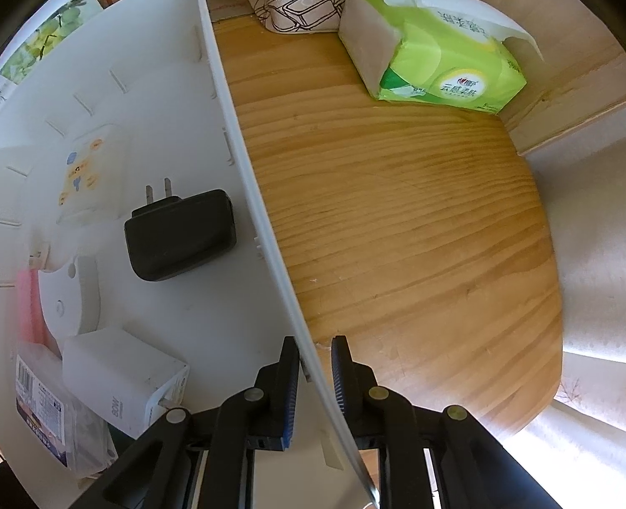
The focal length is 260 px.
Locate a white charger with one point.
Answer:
[118,375]

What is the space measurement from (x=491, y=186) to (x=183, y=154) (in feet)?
0.756

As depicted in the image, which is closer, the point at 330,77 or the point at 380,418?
the point at 380,418

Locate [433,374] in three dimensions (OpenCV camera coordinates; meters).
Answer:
(0.088, 0.085, 0.159)

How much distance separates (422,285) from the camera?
16.0cm

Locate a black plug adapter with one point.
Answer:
(181, 233)

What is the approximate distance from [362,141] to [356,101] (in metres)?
0.036

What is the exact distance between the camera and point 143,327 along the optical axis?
0.119 meters

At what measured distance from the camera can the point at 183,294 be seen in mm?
128

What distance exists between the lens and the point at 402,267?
0.520 feet

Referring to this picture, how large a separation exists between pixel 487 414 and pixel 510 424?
0.192ft

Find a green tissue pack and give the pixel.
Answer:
(440, 53)

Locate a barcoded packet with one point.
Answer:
[39, 420]

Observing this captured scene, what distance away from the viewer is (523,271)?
17.1cm

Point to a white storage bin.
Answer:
(243, 159)

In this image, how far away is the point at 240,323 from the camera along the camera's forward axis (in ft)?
0.428

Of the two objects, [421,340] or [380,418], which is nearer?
[380,418]

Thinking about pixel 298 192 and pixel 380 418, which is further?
pixel 298 192

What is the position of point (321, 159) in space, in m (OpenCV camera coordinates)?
(0.005, -0.060, 0.156)

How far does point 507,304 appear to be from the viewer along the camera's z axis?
16.6 cm

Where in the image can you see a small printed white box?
[81,175]

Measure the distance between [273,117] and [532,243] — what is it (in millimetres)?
243

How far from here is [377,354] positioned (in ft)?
0.514
